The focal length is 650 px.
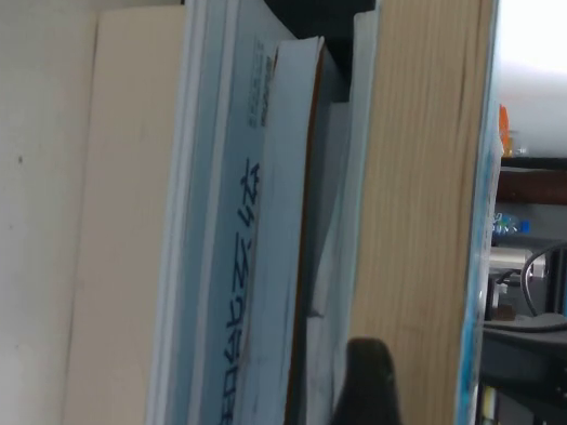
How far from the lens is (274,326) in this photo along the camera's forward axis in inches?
7.90

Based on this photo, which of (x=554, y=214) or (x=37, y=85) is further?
(x=554, y=214)

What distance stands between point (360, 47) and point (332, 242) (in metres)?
0.061

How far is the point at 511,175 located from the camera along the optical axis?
267.2 cm

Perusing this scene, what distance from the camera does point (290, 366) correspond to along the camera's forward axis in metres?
0.199

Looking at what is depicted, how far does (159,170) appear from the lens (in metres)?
0.186

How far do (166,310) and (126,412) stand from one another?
1.29 inches

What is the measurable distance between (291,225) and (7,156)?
82 mm

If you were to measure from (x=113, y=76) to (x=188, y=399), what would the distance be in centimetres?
9.6

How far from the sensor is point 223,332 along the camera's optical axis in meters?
0.191

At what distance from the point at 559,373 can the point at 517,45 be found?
932mm

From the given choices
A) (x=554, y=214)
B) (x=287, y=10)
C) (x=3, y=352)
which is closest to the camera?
(x=3, y=352)

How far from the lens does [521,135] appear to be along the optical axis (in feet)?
6.734

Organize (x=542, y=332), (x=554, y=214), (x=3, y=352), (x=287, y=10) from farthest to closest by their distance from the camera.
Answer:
(x=554, y=214) > (x=542, y=332) > (x=287, y=10) > (x=3, y=352)

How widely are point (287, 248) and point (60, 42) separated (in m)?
0.088

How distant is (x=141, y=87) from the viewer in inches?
7.52

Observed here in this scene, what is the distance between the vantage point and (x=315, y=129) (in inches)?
8.31

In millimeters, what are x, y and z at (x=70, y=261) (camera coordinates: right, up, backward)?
(-62, -14, -192)

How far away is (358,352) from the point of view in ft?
0.336

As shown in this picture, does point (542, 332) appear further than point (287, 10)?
Yes

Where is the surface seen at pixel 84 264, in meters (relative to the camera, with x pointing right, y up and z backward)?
(-0.059, -0.015, -0.194)

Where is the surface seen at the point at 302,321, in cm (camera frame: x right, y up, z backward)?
(0.6, -3.4, -20.3)

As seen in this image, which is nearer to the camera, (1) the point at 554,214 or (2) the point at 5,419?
(2) the point at 5,419
